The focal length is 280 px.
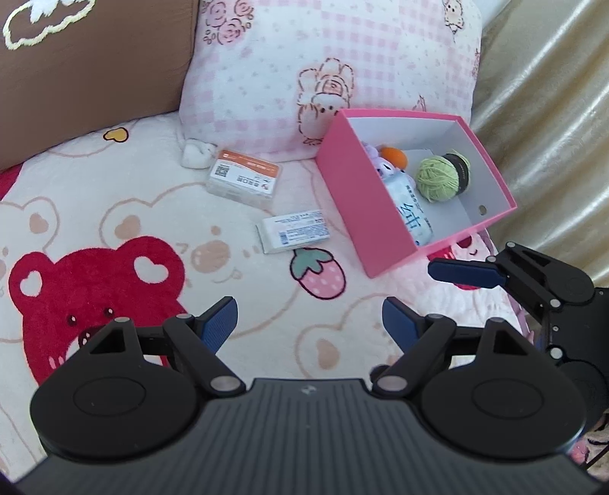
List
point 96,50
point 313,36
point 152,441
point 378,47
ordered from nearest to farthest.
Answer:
1. point 152,441
2. point 96,50
3. point 313,36
4. point 378,47

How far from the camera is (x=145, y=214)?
0.30 metres

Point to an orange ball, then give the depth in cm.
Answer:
[394, 155], 44.6 cm

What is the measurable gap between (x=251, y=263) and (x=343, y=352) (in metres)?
0.15

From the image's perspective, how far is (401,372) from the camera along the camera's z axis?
6.5cm

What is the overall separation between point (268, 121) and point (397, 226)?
0.21 meters

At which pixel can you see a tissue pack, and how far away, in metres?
(412, 217), 0.397 metres

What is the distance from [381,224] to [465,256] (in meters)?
0.24

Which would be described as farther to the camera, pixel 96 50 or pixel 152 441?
pixel 96 50

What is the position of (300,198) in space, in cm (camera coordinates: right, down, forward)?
(-0.8, -5.1, 39.0)

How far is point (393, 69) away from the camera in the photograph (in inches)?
15.78

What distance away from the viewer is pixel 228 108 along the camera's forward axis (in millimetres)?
316

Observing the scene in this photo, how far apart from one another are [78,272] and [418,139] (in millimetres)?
573

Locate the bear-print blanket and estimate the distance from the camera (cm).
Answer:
[113, 213], 28.7 cm

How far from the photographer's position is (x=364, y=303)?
350mm

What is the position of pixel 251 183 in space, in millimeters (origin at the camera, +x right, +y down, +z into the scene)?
(-67, -63, 338)

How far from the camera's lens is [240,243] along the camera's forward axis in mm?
336

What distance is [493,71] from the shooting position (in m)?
0.58

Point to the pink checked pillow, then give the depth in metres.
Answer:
[327, 61], 0.343 metres

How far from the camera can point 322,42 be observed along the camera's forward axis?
32.5 centimetres

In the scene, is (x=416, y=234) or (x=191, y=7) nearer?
(x=191, y=7)
